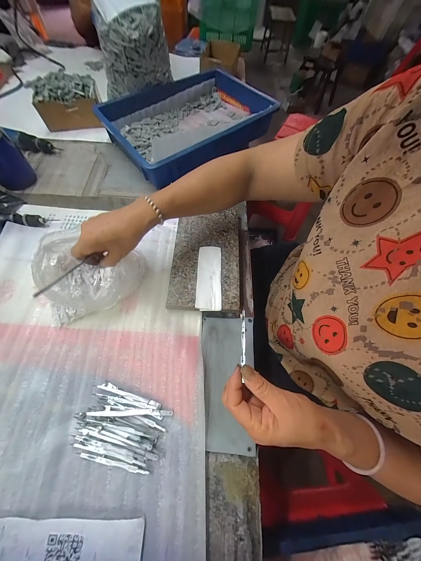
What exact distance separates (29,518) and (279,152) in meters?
0.60

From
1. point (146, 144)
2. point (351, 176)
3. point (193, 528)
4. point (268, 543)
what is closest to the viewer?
point (351, 176)

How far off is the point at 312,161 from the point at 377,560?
2.290 ft

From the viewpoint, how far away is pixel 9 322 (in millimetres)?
359

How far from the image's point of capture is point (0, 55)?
765 mm

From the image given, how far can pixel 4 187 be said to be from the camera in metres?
0.48

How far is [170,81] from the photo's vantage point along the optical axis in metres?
0.63

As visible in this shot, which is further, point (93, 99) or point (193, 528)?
point (93, 99)

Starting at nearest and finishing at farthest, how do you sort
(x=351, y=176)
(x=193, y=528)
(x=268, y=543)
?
(x=351, y=176), (x=193, y=528), (x=268, y=543)

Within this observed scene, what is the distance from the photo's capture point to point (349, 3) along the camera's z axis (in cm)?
149.8

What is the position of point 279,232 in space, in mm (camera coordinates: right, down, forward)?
(432, -298, 1233)

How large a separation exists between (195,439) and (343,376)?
0.22 metres

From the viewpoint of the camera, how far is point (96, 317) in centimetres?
37.0

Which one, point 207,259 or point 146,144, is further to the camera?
point 146,144

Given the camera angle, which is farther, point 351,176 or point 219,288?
point 219,288

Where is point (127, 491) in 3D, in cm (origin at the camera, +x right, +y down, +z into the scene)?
(-11.4, 29.1, 27.3)

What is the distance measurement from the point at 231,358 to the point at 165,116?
74.2 centimetres

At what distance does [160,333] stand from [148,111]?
0.67m

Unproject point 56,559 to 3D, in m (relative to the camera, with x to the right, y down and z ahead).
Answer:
(-0.187, 0.339, 0.240)

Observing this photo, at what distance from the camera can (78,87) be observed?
55.8 centimetres

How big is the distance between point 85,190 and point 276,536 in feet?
2.66

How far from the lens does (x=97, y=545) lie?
24.3cm

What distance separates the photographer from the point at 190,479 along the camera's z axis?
10.82 inches
